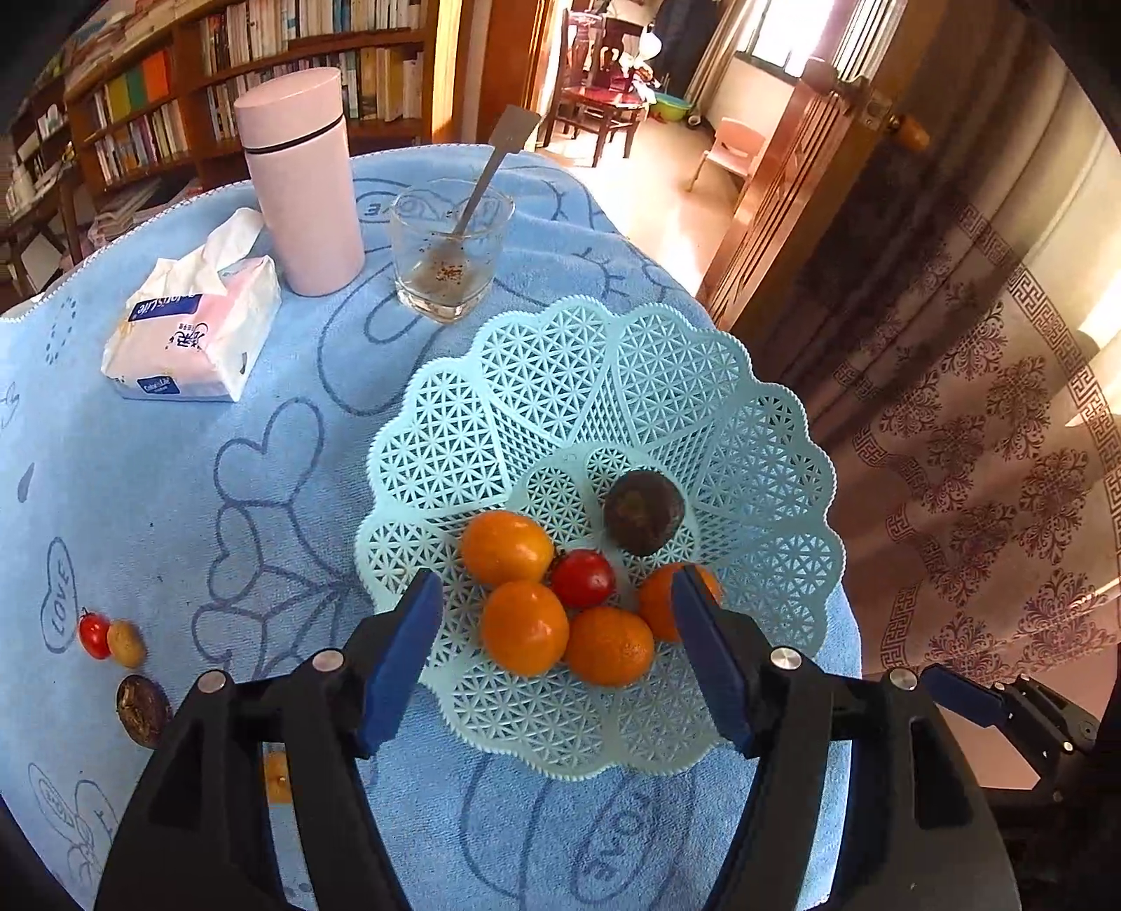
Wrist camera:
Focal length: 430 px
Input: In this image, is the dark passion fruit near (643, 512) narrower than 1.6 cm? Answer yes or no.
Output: No.
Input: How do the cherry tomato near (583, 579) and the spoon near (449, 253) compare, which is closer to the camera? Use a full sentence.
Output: Of the cherry tomato near (583, 579) and the spoon near (449, 253), the shallower in depth is the cherry tomato.
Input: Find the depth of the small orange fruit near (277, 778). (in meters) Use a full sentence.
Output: The small orange fruit near (277, 778) appears at a camera distance of 0.125 m.
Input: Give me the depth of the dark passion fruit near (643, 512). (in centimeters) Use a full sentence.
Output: The distance from the camera to the dark passion fruit near (643, 512) is 19.3 cm.
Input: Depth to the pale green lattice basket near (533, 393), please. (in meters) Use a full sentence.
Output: From the viewpoint of this photo, the pale green lattice basket near (533, 393) is 0.219 m away.
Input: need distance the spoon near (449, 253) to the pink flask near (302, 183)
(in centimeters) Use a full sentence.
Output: The pink flask near (302, 183) lies at a distance from the spoon near (449, 253) of about 10.4 cm.
